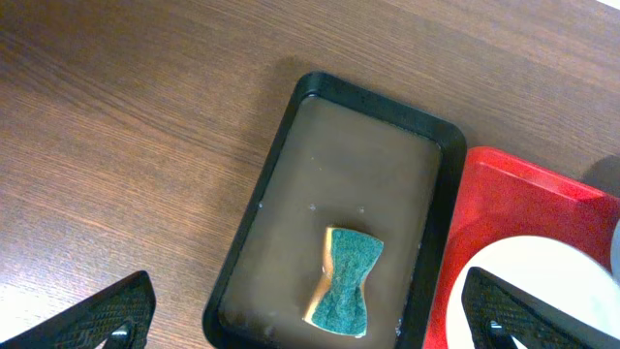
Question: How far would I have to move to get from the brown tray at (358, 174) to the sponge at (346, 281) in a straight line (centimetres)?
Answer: About 11.1 centimetres, straight-line.

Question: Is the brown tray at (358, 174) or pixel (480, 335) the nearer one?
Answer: Pixel (480, 335), it seems.

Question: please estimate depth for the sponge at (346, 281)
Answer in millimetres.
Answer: The sponge at (346, 281) sits about 292 millimetres away.

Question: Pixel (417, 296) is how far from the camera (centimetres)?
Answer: 30.1 centimetres, roughly.

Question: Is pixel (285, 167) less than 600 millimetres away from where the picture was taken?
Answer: Yes

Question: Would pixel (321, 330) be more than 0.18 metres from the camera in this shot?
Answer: Yes

